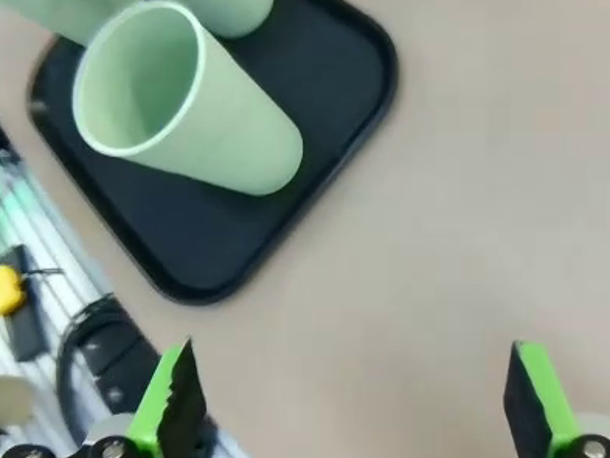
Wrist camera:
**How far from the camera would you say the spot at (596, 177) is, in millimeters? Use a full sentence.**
The depth of the spot at (596, 177) is 335 mm.

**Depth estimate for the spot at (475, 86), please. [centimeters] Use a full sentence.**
Relative to the camera, the spot at (475, 86) sits at a depth of 37 cm.

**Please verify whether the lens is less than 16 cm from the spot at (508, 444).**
no

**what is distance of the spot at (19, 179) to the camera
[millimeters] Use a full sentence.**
The distance from the camera to the spot at (19, 179) is 733 mm.

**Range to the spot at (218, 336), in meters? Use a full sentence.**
In camera coordinates, the spot at (218, 336) has a depth of 0.42 m.

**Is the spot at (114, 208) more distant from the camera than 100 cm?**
no

